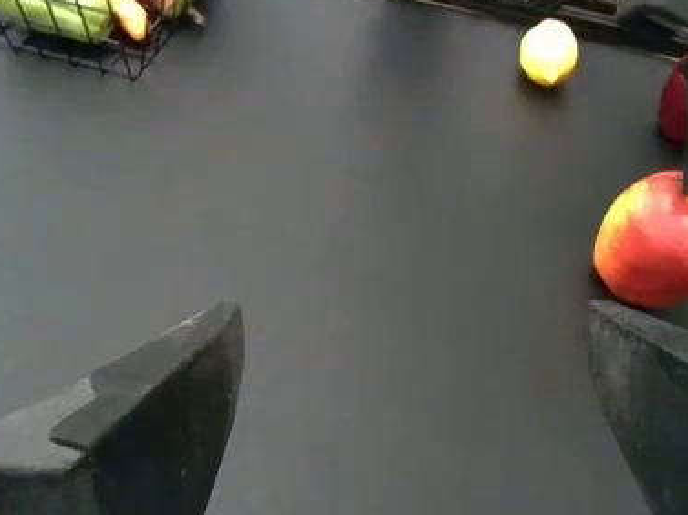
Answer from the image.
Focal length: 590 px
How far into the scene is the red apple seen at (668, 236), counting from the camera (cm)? around 35.3 cm
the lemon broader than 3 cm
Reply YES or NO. YES
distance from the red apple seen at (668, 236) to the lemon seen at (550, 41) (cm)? around 25.3 cm
